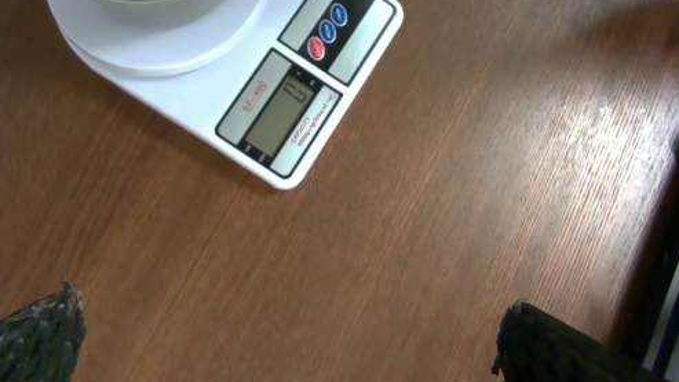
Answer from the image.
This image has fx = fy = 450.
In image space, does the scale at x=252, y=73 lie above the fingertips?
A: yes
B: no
A: yes

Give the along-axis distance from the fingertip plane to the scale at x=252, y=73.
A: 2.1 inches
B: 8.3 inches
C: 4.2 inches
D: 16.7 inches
B: 8.3 inches

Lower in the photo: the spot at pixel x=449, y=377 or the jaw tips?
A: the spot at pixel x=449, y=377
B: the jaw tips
A: the spot at pixel x=449, y=377

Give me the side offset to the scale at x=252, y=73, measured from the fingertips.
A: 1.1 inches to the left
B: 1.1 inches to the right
A: 1.1 inches to the left

